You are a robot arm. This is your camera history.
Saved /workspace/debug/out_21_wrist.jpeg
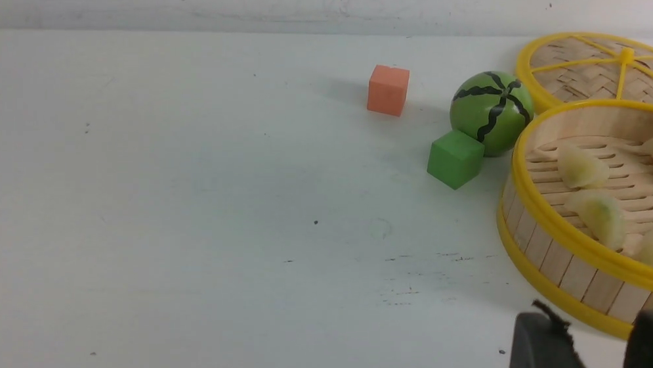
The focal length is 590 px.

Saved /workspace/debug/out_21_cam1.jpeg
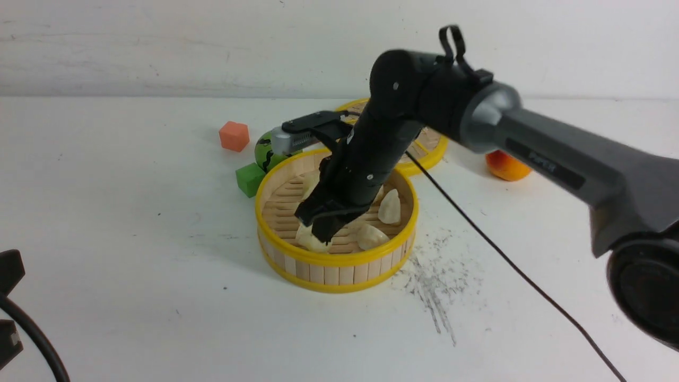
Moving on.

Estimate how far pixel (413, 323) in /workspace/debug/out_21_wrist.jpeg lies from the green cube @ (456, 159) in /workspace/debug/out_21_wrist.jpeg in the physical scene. 16.2 centimetres
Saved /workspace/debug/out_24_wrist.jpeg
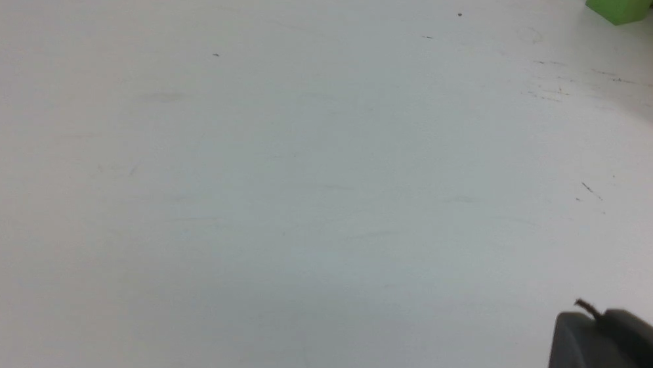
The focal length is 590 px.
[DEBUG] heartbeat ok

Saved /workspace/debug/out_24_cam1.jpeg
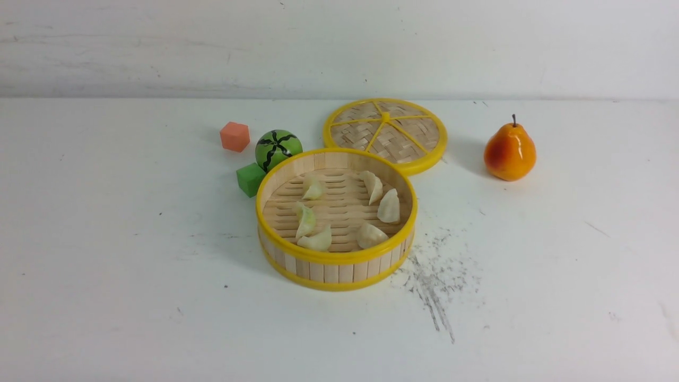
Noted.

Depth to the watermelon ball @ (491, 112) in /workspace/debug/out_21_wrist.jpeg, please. 51.7 centimetres
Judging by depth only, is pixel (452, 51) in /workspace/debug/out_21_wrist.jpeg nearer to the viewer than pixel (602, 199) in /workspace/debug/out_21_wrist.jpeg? no
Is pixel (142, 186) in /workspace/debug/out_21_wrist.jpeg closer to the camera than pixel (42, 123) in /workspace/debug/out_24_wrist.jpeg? no
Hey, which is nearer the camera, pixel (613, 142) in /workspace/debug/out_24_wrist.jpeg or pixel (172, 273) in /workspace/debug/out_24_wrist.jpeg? pixel (172, 273) in /workspace/debug/out_24_wrist.jpeg
